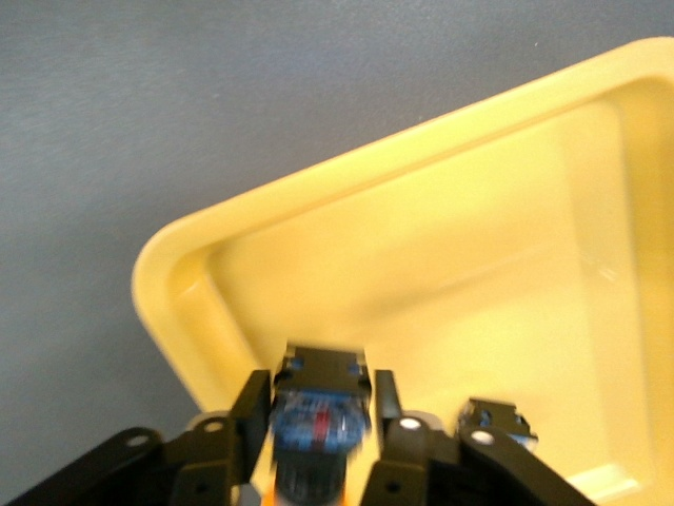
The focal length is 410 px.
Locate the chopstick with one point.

I can't spot any chopstick.

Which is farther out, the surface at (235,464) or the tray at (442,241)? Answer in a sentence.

As for the surface at (235,464) and the tray at (442,241), the farther away is the tray at (442,241).

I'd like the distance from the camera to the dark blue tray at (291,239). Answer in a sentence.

The camera can't see the dark blue tray from here.

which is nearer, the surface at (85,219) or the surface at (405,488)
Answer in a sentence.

Between the surface at (85,219) and the surface at (405,488), the one closer to the camera is the surface at (405,488).

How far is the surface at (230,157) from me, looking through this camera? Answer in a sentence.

Along the camera's viewing axis, the surface at (230,157) is 19.2 cm out.

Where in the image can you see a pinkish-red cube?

No pinkish-red cube in view, so I can't say.

